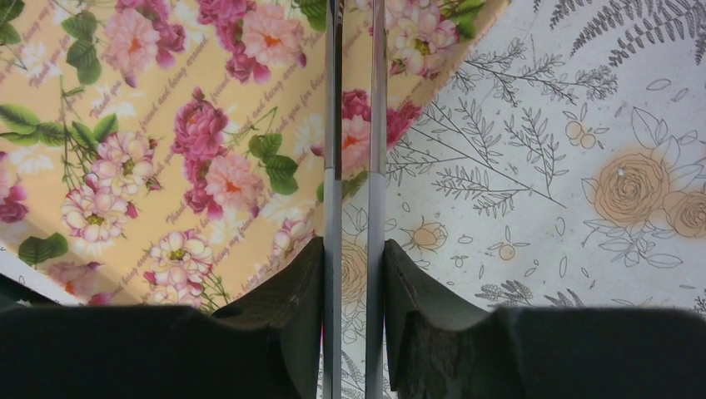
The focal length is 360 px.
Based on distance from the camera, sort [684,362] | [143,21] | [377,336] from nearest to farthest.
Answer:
[684,362], [377,336], [143,21]

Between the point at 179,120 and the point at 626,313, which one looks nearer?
the point at 626,313

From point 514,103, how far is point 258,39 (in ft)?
0.46

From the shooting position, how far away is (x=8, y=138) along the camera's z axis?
0.654 ft

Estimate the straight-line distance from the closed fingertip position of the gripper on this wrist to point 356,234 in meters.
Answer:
0.06

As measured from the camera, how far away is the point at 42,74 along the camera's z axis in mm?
193

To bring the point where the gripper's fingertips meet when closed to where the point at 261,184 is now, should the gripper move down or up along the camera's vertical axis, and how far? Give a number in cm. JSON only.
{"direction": "up", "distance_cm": 2.9}

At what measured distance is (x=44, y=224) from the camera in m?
0.21

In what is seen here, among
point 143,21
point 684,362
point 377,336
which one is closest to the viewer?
point 684,362

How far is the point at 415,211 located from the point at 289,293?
0.13 metres

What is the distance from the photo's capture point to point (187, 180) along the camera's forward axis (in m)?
0.20

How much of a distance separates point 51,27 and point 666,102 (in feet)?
1.09

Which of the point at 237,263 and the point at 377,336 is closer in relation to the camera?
the point at 377,336

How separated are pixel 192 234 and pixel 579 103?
227 millimetres

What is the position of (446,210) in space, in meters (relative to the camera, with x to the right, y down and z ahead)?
(0.051, 0.004, 0.205)

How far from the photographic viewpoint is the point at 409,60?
0.19 m

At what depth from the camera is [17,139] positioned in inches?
7.85

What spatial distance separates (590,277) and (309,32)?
21.1cm

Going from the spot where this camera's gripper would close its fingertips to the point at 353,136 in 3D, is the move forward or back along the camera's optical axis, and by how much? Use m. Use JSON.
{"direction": "forward", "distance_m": 0.046}

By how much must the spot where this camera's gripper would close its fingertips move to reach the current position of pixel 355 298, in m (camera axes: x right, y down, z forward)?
(0.000, 0.038, 0.065)

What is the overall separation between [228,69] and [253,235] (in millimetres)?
91

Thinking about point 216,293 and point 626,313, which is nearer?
point 626,313

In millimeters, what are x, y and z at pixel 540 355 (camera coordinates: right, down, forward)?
(16, 13, 31)

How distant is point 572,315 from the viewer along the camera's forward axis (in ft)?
0.11

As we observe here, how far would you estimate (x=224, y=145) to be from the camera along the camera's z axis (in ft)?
0.64

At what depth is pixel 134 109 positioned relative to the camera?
0.635ft

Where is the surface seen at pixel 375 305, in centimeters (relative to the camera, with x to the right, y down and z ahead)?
(0.7, 3.7, 13.1)
